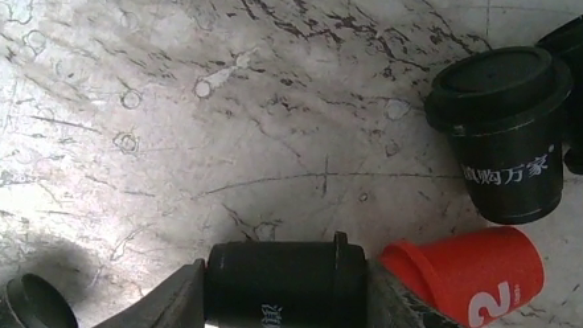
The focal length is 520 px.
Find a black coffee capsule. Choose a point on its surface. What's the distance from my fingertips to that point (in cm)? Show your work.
Where the fingertips would meet: pixel (271, 277), depth ≈ 14.9 cm
Black coffee capsule: pixel (495, 102), depth ≈ 12.4 cm
Forward = object depth − fingertip depth = 12.4 − 14.9 = -2.5 cm
Right of the fingertips ≈ 5.5 cm
Down from the fingertips ≈ -4.5 cm
Total distance = √(forward² + right² + down²) = √((-2.5)² + 5.5² + (-4.5)²) = 7.5 cm
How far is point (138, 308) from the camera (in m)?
0.104
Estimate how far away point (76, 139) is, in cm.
14.8
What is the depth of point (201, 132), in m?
0.151
